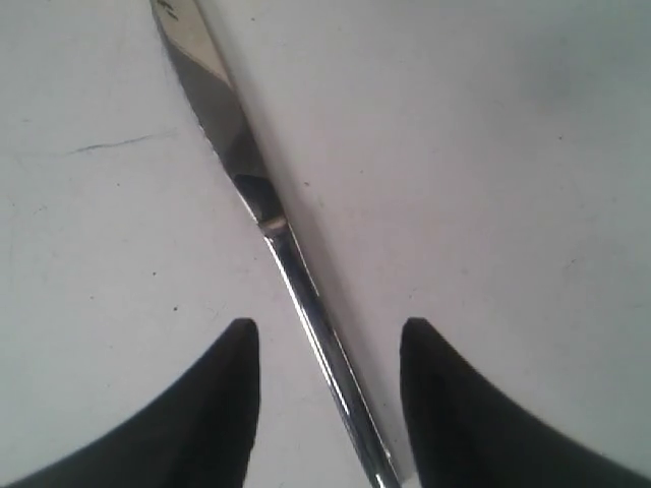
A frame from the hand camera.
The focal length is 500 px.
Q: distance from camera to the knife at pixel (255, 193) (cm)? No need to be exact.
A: approx. 18 centimetres
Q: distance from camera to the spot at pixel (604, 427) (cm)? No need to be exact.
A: approx. 19 centimetres
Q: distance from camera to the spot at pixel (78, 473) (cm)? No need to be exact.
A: approx. 6 centimetres
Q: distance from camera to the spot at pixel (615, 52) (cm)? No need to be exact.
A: approx. 19 centimetres
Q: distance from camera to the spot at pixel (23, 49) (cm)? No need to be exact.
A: approx. 17 centimetres
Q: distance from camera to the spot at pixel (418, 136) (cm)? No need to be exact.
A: approx. 18 centimetres
